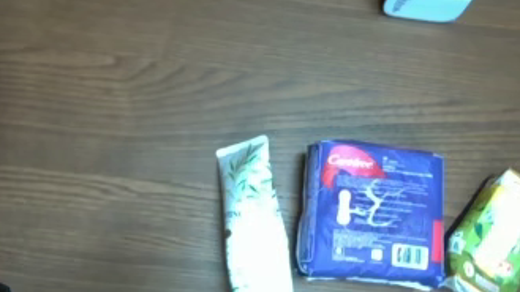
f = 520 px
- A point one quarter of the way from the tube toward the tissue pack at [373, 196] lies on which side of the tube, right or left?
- right
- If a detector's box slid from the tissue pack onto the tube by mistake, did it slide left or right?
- left
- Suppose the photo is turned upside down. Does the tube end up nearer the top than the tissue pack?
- yes
